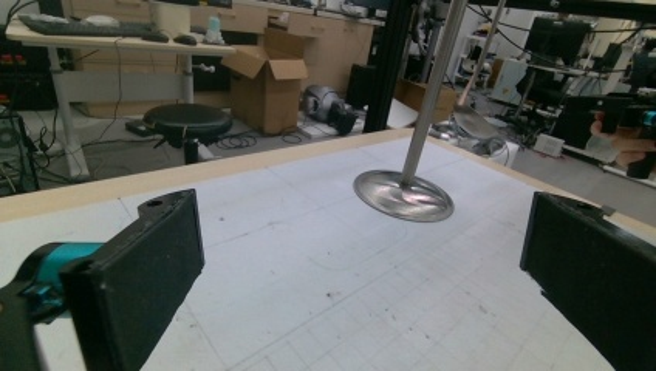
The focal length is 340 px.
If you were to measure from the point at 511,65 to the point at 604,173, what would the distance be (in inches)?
61.65

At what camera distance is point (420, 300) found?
31.3cm

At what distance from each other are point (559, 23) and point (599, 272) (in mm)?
4007

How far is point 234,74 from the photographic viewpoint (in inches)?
93.47

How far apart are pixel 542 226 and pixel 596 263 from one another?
0.060 feet

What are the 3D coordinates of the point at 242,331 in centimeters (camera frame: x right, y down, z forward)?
(-6.4, 11.2, 25.3)

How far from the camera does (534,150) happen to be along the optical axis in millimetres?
3099

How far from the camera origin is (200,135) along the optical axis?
1.160 metres

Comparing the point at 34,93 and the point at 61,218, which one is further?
the point at 34,93

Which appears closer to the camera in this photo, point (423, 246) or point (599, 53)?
point (423, 246)

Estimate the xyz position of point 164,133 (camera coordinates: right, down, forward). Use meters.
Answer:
(-0.548, -0.172, 1.131)

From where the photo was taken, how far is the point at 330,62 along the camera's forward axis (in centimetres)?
306.3

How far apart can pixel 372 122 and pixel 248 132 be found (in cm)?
94.9

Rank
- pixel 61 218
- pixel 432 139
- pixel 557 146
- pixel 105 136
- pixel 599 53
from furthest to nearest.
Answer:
1. pixel 599 53
2. pixel 557 146
3. pixel 105 136
4. pixel 432 139
5. pixel 61 218

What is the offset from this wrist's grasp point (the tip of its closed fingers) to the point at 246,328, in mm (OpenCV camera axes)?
(-72, 104, 144)

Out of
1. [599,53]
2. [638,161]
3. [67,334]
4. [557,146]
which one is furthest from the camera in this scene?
[599,53]

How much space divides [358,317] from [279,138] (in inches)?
82.41

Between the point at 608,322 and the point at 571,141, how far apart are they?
378.3cm

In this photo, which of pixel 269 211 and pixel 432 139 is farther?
pixel 432 139

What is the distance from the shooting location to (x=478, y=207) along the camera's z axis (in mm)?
506

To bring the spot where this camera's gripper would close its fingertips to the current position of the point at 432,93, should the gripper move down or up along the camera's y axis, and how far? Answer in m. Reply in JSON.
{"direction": "up", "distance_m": 0.122}

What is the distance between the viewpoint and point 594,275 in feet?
0.245

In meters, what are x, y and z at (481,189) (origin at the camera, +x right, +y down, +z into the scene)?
(0.264, 0.008, 0.568)

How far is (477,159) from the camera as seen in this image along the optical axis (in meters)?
0.706

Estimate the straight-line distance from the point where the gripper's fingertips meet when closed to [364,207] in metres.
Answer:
0.341

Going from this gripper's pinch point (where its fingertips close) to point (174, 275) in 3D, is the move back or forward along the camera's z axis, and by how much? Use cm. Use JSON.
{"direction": "back", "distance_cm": 4.0}

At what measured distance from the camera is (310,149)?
0.602 m
